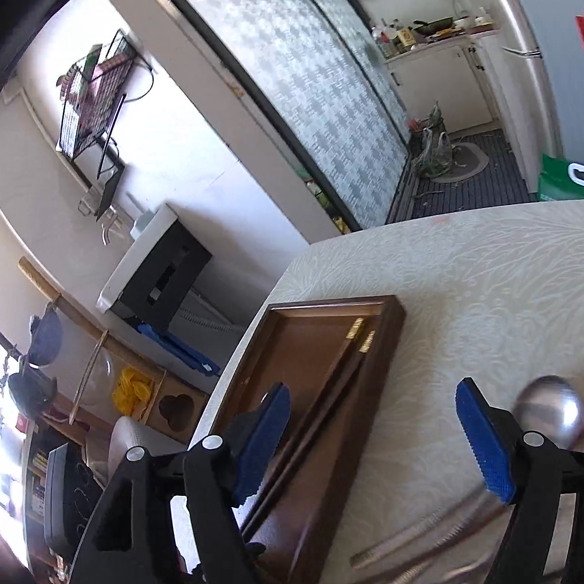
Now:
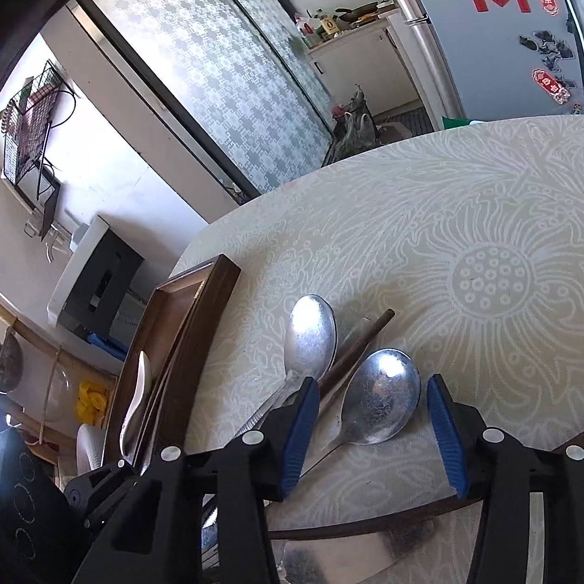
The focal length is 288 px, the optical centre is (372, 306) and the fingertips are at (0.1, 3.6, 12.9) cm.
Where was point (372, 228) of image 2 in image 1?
[572, 301]
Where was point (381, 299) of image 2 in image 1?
out of view
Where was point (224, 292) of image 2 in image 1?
[393, 338]
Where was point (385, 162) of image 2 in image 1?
[559, 224]
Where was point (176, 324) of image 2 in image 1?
[319, 358]
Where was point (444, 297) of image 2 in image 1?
out of view
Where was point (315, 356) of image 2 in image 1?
[570, 435]
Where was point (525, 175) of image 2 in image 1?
out of view
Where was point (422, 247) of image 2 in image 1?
out of view
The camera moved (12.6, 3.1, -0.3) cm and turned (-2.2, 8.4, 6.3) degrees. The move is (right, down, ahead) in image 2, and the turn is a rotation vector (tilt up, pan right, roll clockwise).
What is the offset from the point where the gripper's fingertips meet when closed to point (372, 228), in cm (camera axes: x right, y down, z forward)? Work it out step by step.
Match in image 1: (572, 301)
Lens distortion: too large to triangulate
Depth by eye ≈ 20.8 cm
Right of the camera ≈ 0.0 cm
Down from the camera ≈ -5.8 cm
From the fingertips = (right, down, depth) - fingertips = (0.0, -5.8, 20.8) - (0.1, 3.6, 12.9) = (-0.1, -9.4, 7.9) cm
Between the fingers? no
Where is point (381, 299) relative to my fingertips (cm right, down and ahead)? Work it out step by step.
Match in image 1: out of view, so can't triangulate
Depth by eye ≈ 17.0 cm
Right of the camera = (x - centre x) · depth / focal length = (381 - 372) · 17.0 / 288 = 0.5 cm
Down from the camera = (y - centre y) · depth / focal length = (299 - 306) · 17.0 / 288 = -0.4 cm
From the fingertips = (right, down, depth) - fingertips = (0.5, -0.4, 17.0) - (0.1, 3.6, 12.9) = (0.4, -4.0, 4.1) cm
Between the fingers? no
